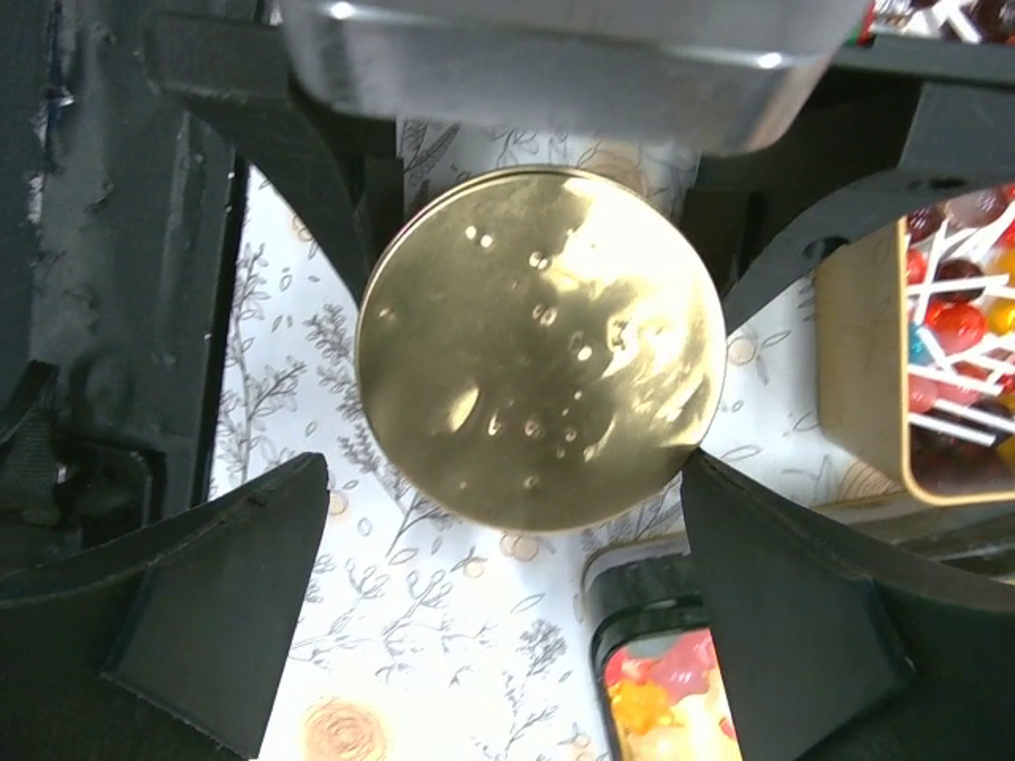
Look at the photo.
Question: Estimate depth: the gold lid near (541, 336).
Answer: approximately 13.4 cm

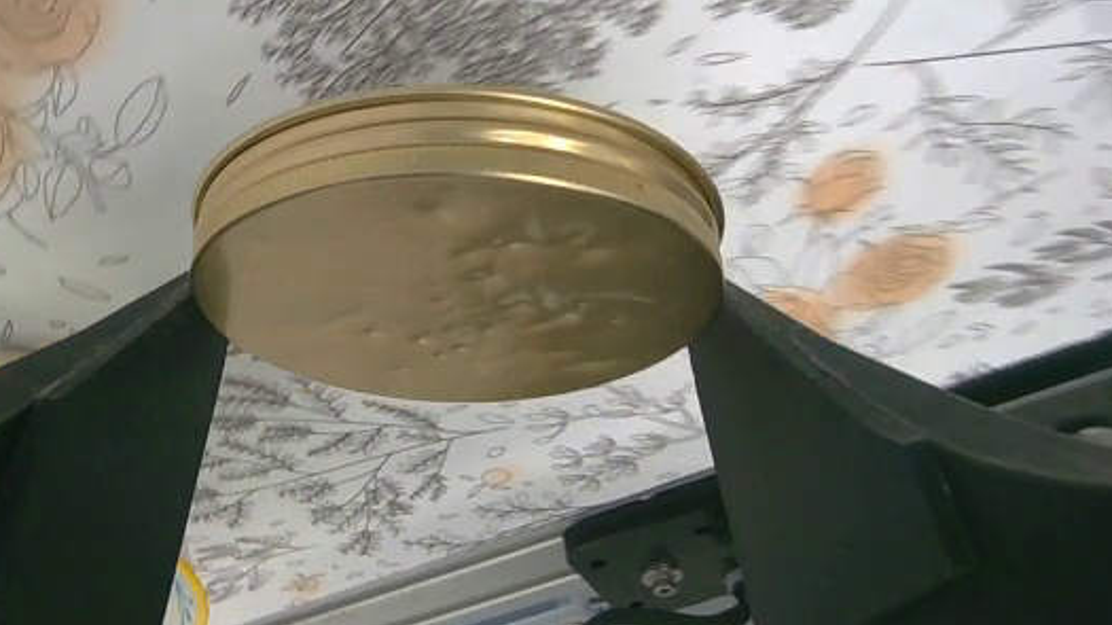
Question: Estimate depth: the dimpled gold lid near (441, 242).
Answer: approximately 11.5 cm

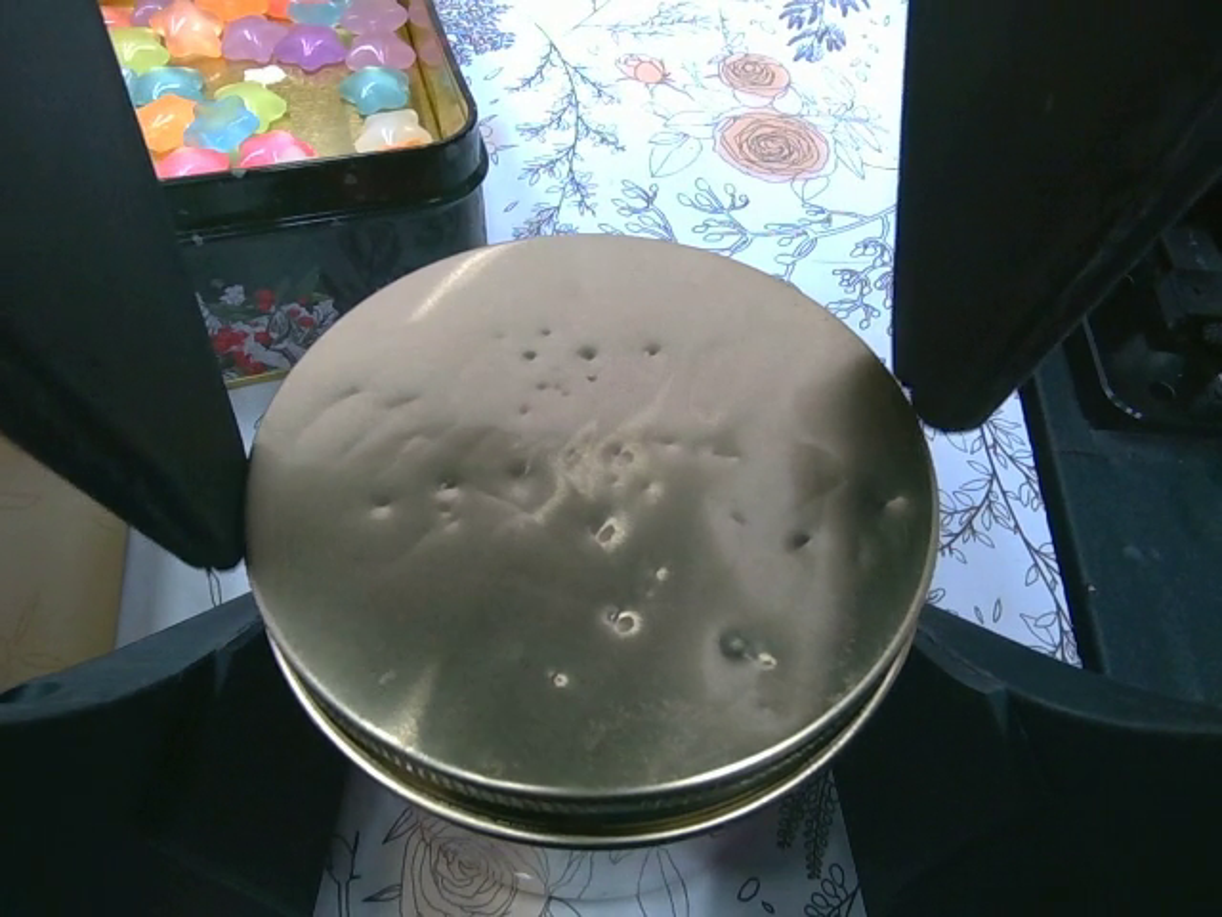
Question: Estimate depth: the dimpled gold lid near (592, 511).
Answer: approximately 8.4 cm

